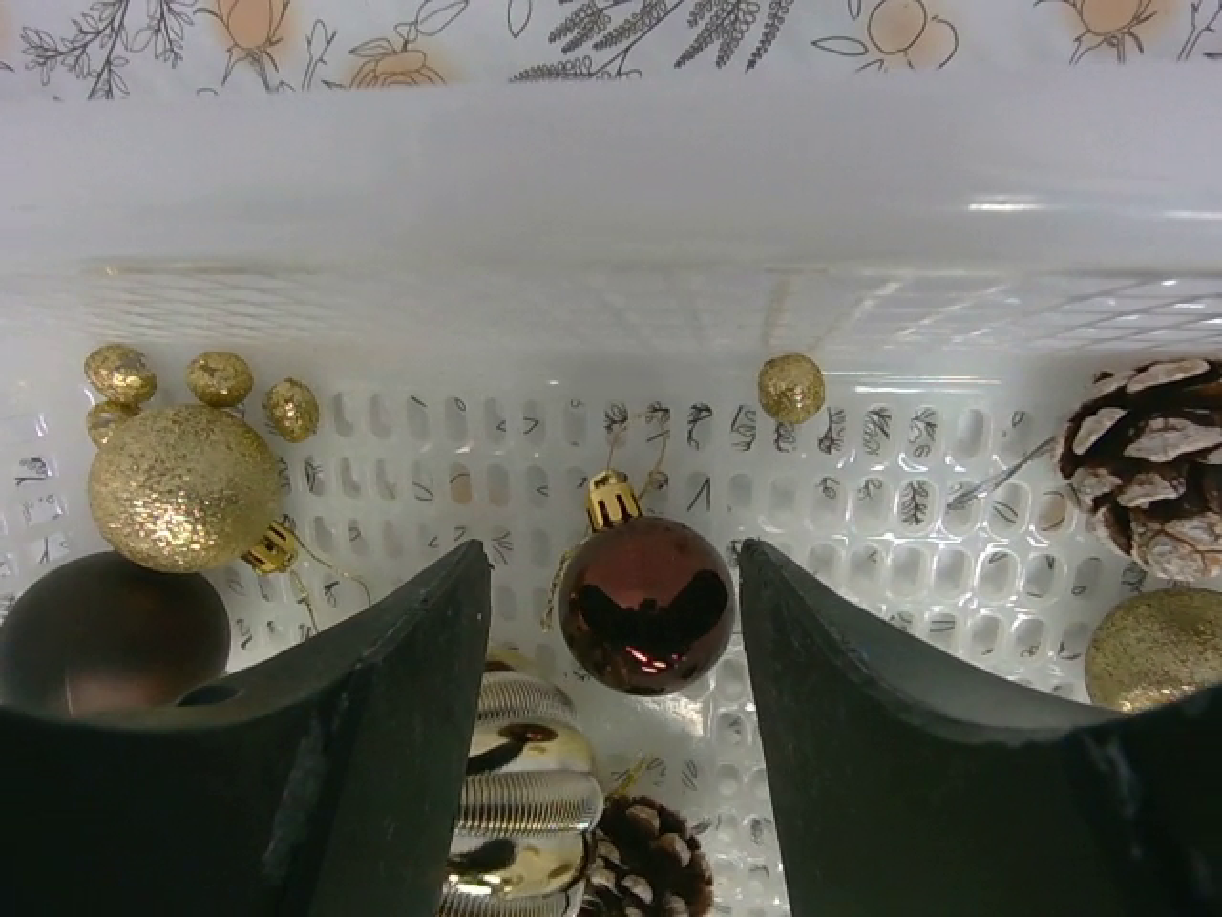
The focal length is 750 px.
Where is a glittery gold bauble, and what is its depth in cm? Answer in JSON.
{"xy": [184, 482], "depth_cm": 15.6}
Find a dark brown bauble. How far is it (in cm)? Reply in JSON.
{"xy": [646, 591], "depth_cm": 14.6}
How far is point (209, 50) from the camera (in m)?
0.164
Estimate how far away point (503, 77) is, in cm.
15.6
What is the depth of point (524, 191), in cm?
6.1
